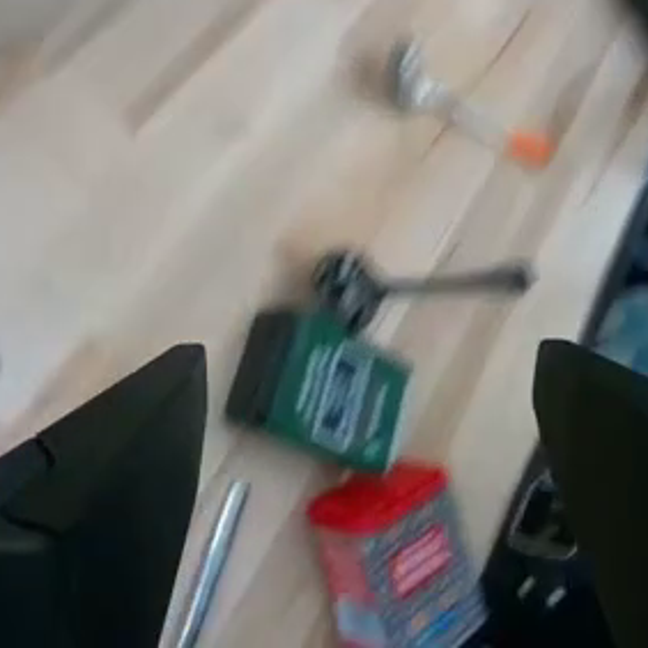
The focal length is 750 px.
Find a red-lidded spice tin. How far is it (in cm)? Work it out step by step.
Pixel: (384, 518)
Edge pixels: (326, 581), (460, 545)
Span in pixels = sqrt((460 - 326)**2 + (581 - 545)**2) = 139 px
Actual span ~ 6.7 cm
Distance from the camera = focal length * actual span / span in pixels = 750 * 6.7 / 139 = 36.2 cm
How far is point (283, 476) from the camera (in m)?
0.360
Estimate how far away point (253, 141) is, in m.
0.376
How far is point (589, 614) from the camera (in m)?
0.403
